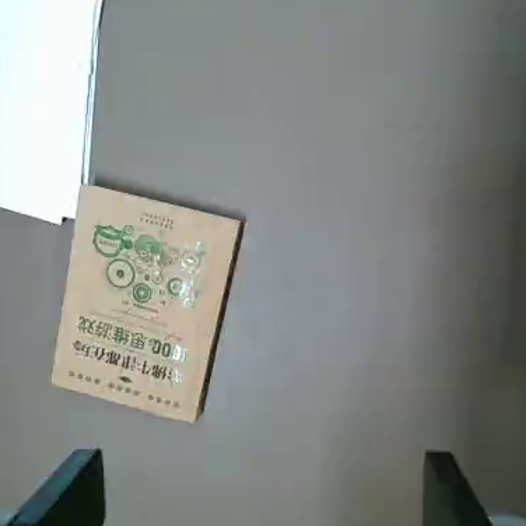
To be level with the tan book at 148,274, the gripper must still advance 0.42 meters.
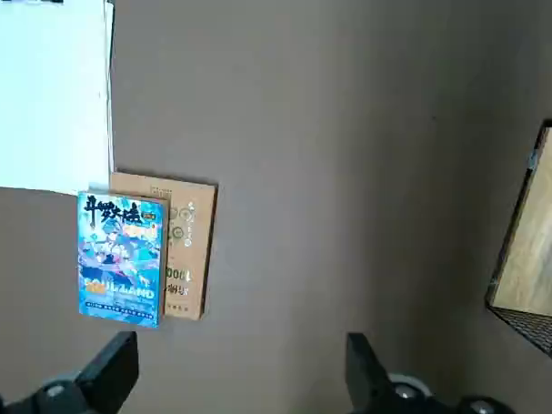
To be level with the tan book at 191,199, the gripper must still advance 0.41 meters.
